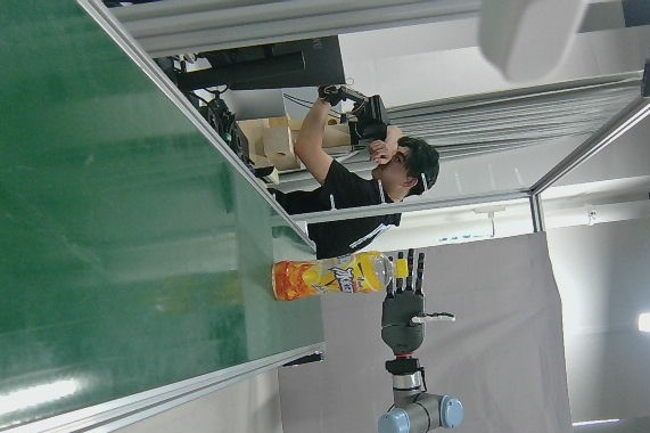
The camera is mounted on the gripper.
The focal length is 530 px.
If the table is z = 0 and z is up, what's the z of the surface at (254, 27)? Its height is 2.4 in.
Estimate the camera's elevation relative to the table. The camera is at 6.5 in.
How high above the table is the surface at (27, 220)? Its height is 0.0 in.
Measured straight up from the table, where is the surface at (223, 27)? It's 1.0 in up.
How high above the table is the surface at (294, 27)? It's 4.2 in up.
